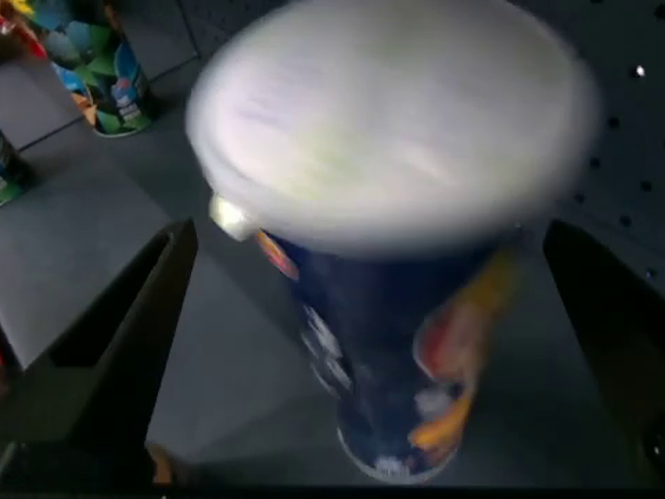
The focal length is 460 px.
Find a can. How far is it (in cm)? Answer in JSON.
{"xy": [75, 27], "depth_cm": 33.8}
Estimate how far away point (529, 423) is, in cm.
22.8
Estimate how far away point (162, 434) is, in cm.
24.8
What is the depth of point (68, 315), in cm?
30.5
